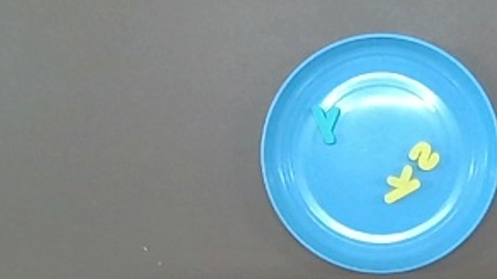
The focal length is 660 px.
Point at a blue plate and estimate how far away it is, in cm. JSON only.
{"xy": [366, 230], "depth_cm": 56.3}
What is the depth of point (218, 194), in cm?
57.6
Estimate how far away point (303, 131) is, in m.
0.560
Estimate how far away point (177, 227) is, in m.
0.580
